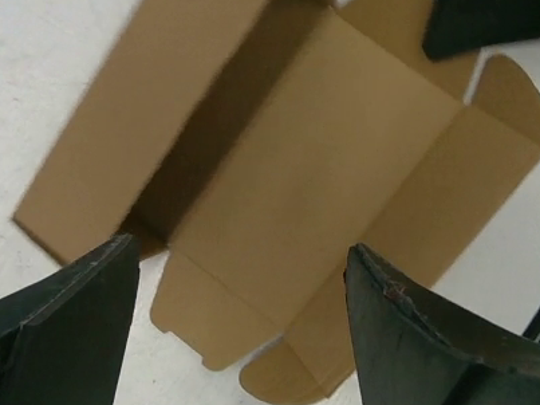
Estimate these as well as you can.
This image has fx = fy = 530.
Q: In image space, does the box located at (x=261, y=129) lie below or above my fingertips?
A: above
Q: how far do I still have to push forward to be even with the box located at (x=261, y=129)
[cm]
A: about 16.7 cm
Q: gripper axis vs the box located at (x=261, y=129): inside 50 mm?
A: no
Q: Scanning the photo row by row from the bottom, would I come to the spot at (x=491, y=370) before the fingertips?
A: yes
